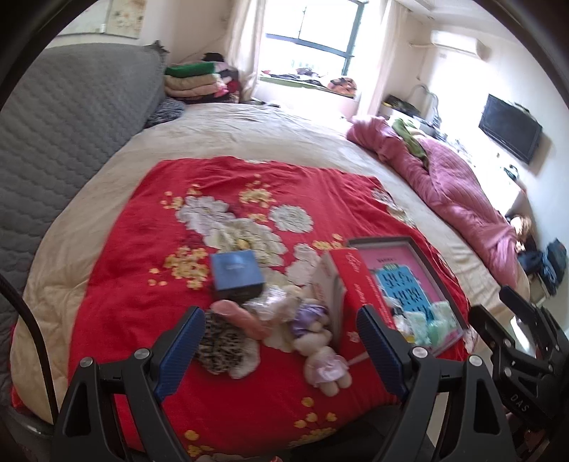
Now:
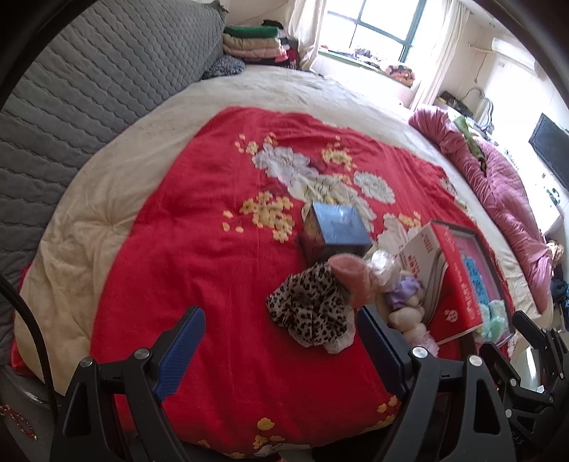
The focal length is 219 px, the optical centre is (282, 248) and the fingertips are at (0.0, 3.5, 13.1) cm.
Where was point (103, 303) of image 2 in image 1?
[72, 350]
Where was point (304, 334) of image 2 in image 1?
[207, 364]
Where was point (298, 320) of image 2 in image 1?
[199, 354]
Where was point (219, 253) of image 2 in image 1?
[146, 306]
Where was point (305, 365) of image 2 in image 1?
[216, 388]
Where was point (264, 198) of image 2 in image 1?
[182, 252]
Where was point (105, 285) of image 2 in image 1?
[72, 336]
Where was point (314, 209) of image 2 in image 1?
[213, 260]
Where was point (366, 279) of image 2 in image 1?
[247, 317]
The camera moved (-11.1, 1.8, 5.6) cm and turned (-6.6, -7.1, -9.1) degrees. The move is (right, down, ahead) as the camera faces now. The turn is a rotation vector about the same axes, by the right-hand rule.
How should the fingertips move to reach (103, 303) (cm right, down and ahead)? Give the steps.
Same point in image 1: (72, 350)
Lens distortion: too large to triangulate
Depth by eye ≈ 19.3 cm
Right of the camera ≈ -21.7 cm
Down from the camera ≈ 6.7 cm
From the fingertips = (right, down, depth) − fingertips = (-21.7, 6.7, 19.3) − (0.0, 3.5, 13.1) = (-21.7, 3.2, 6.2) cm
Between the fingers? no
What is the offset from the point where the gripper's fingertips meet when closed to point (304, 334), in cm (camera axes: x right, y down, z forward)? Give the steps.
Same point in image 1: (207, 364)
Lens distortion: too large to triangulate
Depth by eye ≈ 22.0 cm
Right of the camera ≈ 2.4 cm
Down from the camera ≈ 9.2 cm
From the fingertips = (right, down, depth) − fingertips = (2.4, 9.2, 22.0) − (0.0, 3.5, 13.1) = (2.4, 5.7, 8.9) cm
Between the fingers? no
